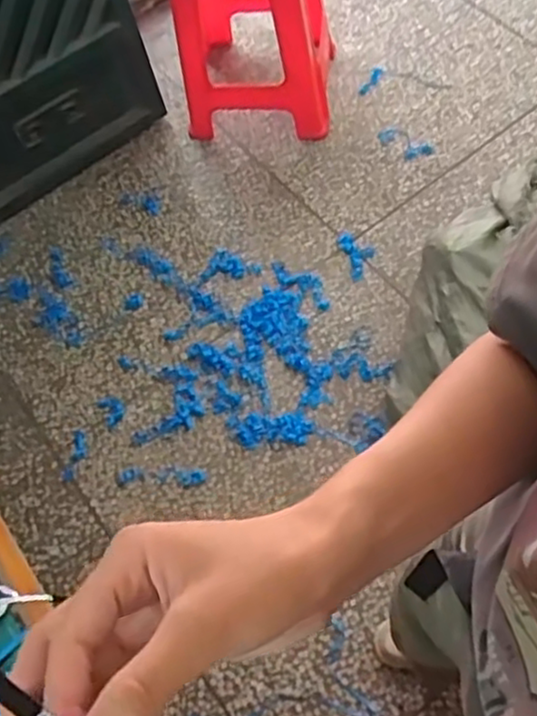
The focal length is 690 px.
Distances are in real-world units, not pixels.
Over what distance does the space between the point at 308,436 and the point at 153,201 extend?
0.680 m

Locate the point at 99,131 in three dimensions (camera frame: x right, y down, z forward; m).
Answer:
(-0.390, -0.528, 1.647)

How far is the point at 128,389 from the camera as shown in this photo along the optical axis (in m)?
1.445

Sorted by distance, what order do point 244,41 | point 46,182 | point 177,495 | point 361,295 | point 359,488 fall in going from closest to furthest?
point 359,488
point 177,495
point 361,295
point 46,182
point 244,41

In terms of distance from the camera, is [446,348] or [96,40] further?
[96,40]

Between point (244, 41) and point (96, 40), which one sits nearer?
point (96, 40)

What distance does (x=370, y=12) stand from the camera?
190.7 centimetres

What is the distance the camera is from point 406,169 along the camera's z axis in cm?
163.8

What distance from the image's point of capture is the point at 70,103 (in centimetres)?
155.9

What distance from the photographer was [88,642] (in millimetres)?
243

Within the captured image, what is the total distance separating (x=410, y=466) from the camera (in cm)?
30.9

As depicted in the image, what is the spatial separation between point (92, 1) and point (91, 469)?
96.0 centimetres

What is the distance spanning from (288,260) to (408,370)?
16.46 inches

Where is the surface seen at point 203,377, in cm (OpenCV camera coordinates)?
(-13.0, 4.1, 143.8)

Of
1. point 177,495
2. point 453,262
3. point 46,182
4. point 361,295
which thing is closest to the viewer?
point 453,262

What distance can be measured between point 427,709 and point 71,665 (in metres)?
1.071

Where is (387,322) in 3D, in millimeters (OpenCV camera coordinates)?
(256, -75, 1466)

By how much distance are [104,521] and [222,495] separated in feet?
0.740

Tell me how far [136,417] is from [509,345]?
3.707 feet

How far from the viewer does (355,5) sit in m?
1.910

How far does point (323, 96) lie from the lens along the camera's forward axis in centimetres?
171.9

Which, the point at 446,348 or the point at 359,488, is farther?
the point at 446,348

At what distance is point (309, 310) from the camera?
4.848 feet
